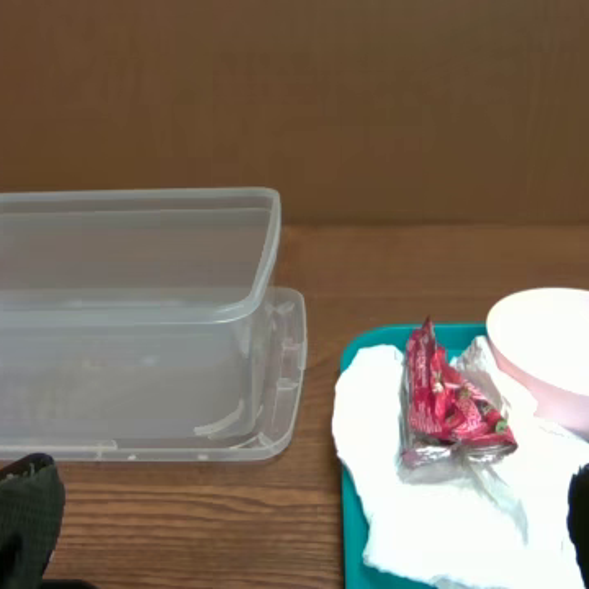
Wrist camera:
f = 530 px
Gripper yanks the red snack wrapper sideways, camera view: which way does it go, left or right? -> left
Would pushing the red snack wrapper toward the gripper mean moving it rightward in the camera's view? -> no
